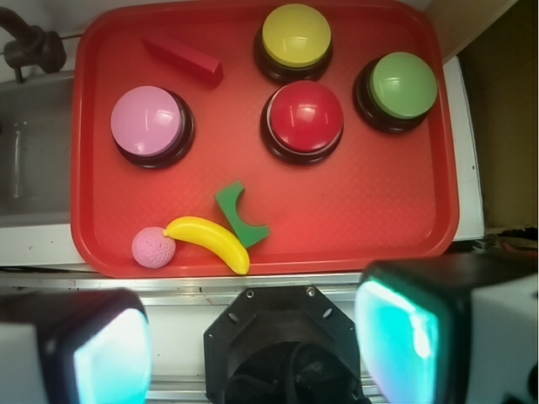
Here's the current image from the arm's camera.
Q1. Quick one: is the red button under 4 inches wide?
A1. yes

